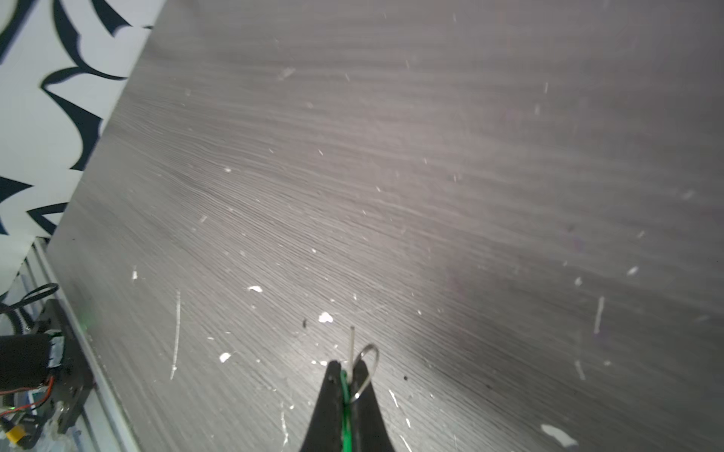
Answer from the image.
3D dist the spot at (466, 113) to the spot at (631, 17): 9.4 centimeters.
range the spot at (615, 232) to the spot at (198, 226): 33.4 centimeters.
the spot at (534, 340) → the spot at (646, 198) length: 8.5 centimeters.
